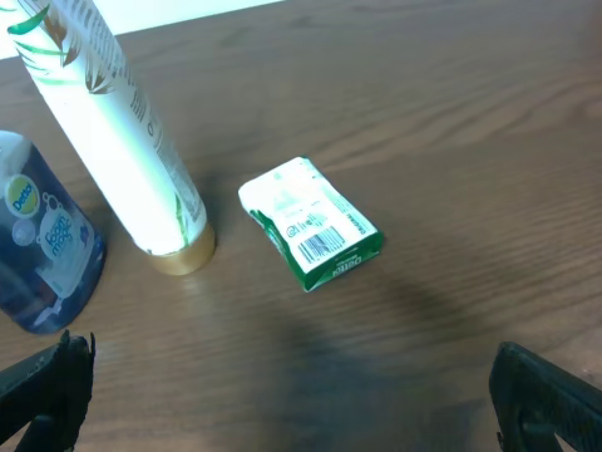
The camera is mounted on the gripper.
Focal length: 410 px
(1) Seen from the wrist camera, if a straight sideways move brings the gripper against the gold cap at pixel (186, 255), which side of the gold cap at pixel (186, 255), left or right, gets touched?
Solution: right
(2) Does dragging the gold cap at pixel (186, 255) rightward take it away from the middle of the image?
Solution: no
